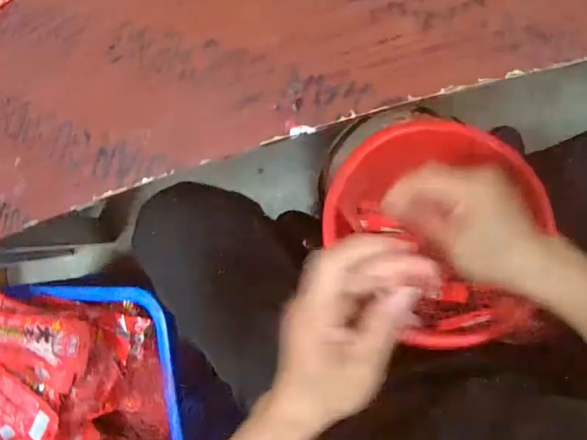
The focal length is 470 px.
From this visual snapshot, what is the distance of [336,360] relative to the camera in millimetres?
248

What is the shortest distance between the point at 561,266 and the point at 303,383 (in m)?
0.187

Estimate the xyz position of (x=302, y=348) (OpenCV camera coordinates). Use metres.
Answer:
(0.005, 0.072, 0.255)

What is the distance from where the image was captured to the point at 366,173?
18.08 inches

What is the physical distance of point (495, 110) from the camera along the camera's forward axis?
0.714 meters

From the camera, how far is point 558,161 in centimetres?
60.7

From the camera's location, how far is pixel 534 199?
17.03 inches

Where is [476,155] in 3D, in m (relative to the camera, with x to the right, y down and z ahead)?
(0.192, -0.068, 0.460)

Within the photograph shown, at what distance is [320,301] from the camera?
24.6 centimetres

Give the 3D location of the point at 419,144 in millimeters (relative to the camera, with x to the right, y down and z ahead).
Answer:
(131, -79, 469)

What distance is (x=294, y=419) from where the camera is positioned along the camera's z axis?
265 mm

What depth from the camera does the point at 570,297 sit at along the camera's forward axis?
0.900ft

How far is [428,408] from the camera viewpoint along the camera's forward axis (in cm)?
29.8
